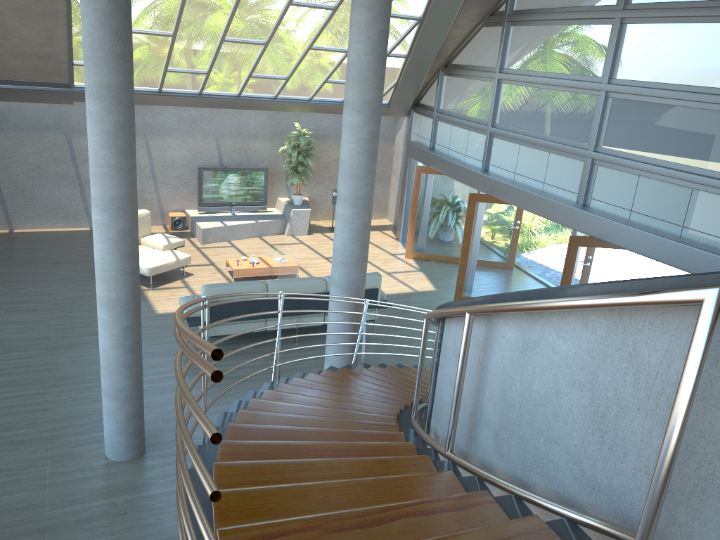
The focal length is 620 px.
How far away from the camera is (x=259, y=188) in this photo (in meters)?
14.2

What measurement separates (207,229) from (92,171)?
7692 millimetres

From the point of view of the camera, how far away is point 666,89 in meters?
7.36

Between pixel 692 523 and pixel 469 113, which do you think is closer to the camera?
pixel 692 523

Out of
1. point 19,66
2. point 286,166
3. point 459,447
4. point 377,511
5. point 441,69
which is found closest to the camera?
point 377,511

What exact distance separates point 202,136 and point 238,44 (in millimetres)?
3594

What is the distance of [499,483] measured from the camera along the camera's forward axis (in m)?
2.38

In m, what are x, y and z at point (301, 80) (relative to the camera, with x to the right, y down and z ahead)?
(-1.14, -3.72, 12.25)

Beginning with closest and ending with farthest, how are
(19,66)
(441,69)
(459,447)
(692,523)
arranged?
(692,523), (459,447), (19,66), (441,69)

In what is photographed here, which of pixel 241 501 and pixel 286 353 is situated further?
pixel 286 353

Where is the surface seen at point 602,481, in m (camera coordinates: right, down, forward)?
(0.78, 0.68, 2.00)

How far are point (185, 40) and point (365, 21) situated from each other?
5540mm

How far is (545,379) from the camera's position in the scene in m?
2.27

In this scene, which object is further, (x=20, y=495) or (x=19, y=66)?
(x=19, y=66)

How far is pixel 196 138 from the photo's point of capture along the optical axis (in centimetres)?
1371

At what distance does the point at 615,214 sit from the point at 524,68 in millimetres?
3002

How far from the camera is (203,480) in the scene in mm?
1159

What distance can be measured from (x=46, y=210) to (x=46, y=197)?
285 mm

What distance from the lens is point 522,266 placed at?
10805 millimetres

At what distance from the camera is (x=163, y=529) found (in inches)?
210

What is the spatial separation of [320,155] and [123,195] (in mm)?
9971

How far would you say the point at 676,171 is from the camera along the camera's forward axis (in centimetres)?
731

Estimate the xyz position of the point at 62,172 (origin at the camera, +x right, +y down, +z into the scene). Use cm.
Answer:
(-612, -200, 1284)
